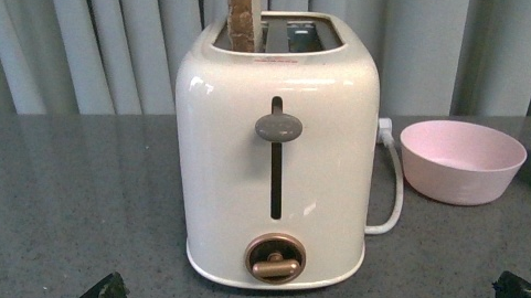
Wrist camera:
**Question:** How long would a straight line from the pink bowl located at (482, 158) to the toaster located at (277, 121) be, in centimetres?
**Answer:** 33.7

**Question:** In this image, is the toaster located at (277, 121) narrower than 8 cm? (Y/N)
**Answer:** N

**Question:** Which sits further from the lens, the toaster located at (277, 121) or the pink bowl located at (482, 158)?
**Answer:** pink bowl

